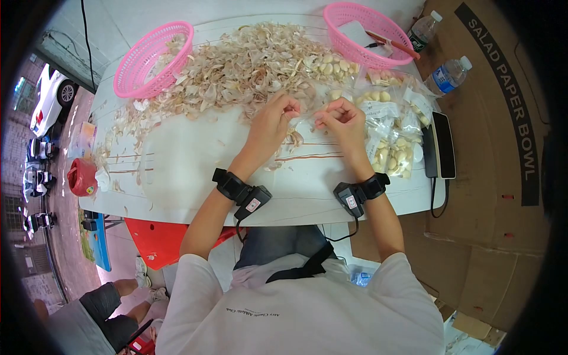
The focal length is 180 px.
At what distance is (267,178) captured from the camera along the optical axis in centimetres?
34.5

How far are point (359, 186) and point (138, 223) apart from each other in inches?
30.20

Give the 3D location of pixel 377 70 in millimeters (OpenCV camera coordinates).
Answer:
(240, -262, 339)

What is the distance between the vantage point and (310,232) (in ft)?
1.748

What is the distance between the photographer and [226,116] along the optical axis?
1.148 ft

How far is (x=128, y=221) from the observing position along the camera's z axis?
54.3 cm

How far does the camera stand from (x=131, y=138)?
13.83 inches

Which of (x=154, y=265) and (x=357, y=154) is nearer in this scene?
(x=357, y=154)

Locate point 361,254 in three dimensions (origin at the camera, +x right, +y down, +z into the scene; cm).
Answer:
(51.1, 47.8, 97.4)

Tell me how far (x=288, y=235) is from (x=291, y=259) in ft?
0.208

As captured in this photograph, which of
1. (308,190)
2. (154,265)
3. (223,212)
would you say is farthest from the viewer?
(154,265)

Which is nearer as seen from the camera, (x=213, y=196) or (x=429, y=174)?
(x=213, y=196)

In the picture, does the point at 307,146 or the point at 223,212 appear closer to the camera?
the point at 223,212

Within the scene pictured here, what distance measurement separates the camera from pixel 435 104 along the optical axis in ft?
0.992

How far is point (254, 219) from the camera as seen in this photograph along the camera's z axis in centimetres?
33.8

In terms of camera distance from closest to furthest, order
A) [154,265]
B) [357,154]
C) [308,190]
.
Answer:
[357,154] < [308,190] < [154,265]

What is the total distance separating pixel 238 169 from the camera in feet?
0.935

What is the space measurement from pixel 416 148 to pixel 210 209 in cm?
45.9

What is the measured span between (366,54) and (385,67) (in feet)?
0.235

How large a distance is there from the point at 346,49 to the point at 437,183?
0.403 m

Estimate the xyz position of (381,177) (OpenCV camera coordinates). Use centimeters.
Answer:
(17.6, 0.0, 27.7)

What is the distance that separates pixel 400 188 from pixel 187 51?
58.2cm

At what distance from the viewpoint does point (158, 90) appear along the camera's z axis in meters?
0.324
